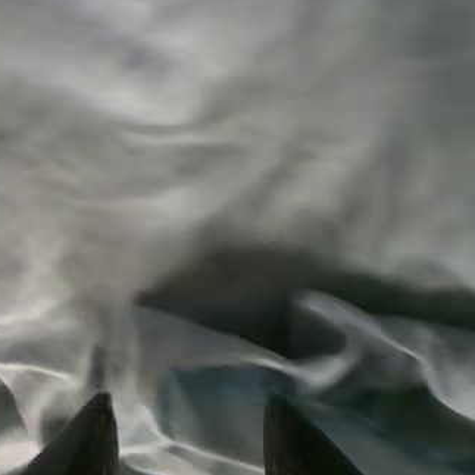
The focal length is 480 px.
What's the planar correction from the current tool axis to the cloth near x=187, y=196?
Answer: left 0.1 cm, up 3.8 cm
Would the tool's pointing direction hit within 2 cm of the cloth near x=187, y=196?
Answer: no
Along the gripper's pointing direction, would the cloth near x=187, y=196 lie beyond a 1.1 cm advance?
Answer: yes
